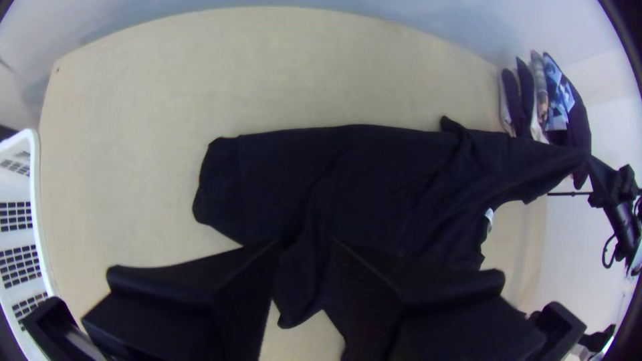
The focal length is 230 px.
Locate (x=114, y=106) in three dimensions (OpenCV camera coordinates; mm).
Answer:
(-239, -98, 204)

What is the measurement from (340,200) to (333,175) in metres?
0.029

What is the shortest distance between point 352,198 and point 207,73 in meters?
0.226

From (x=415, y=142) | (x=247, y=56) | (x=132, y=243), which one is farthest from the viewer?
(x=415, y=142)

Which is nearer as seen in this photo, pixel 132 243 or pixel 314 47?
pixel 132 243

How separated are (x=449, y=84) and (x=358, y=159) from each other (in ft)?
0.812

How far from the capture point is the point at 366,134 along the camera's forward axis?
0.848 feet

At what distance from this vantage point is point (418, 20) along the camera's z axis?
13.24 inches

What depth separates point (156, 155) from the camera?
8.55 inches

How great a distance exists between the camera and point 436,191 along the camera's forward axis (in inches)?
11.26

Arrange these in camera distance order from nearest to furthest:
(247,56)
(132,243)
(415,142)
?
(132,243)
(247,56)
(415,142)

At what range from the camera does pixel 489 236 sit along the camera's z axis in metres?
0.326

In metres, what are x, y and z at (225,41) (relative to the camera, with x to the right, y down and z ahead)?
(-0.101, -0.181, 0.238)

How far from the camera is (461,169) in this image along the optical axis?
11.56 inches

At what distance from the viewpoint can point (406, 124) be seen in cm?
28.7

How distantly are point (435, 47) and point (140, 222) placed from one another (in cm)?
52.5

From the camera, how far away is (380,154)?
261 millimetres

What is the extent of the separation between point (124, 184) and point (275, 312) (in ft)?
0.756

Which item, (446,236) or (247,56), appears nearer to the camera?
(247,56)

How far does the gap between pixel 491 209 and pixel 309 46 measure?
41.2 cm

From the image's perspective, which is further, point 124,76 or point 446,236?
point 446,236

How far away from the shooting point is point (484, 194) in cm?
30.7

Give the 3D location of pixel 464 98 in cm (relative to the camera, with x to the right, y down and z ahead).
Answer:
(28.8, -15.6, 32.3)
